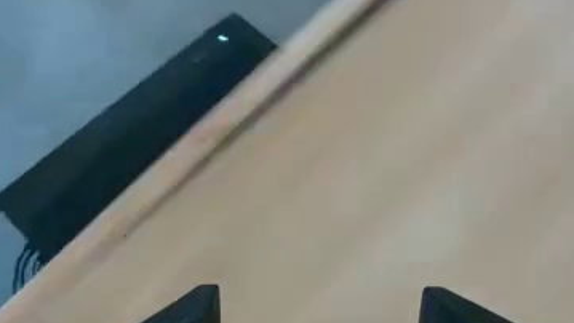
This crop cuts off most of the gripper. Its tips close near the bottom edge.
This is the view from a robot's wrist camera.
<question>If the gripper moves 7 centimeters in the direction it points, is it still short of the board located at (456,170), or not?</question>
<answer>Yes.</answer>
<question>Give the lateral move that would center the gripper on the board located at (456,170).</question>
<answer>Right 7.8 centimeters.</answer>
